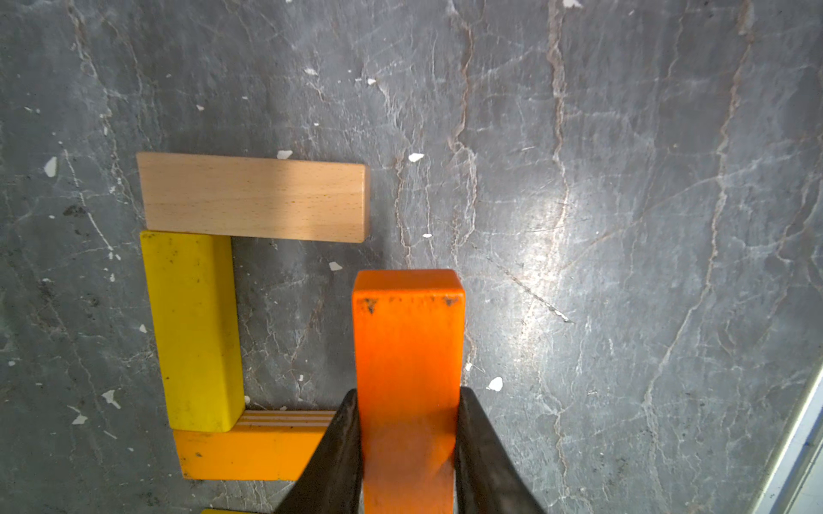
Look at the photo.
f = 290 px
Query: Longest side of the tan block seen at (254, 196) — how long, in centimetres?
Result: ~8.9 cm.
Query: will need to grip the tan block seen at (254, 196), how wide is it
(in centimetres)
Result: ~2.9 cm.
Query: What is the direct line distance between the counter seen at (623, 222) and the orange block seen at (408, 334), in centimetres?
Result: ~11.2 cm.
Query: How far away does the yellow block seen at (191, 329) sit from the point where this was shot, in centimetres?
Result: ~12.4 cm.
